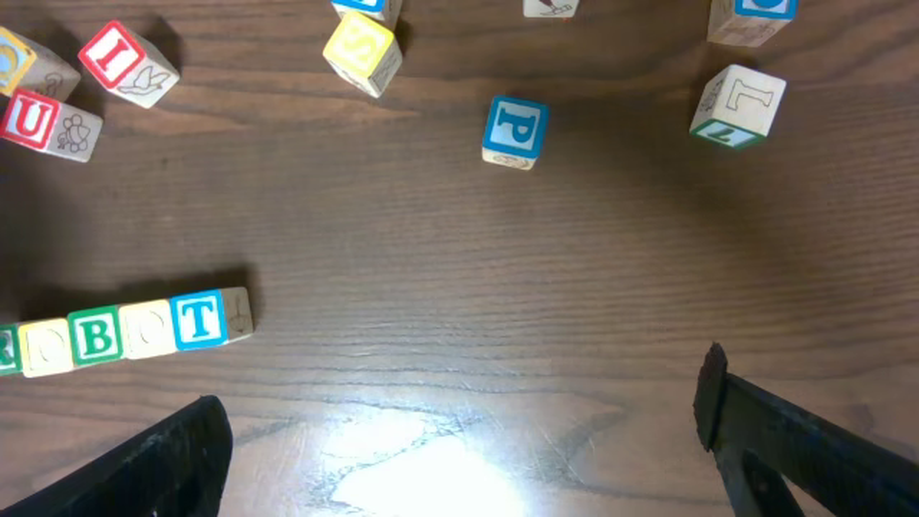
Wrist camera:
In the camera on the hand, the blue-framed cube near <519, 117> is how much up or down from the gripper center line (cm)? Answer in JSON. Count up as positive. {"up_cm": 3.6}
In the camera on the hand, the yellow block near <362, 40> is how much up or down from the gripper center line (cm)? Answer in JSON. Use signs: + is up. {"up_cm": 7.3}
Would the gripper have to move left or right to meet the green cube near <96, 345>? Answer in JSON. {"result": "left"}
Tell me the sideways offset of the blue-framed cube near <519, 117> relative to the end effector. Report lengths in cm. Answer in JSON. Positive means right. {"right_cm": 3.3}
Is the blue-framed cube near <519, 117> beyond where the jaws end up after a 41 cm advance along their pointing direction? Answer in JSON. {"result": false}
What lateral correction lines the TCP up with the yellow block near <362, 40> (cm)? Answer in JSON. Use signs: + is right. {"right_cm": -5.2}
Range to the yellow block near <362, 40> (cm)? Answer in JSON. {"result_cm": 25.2}
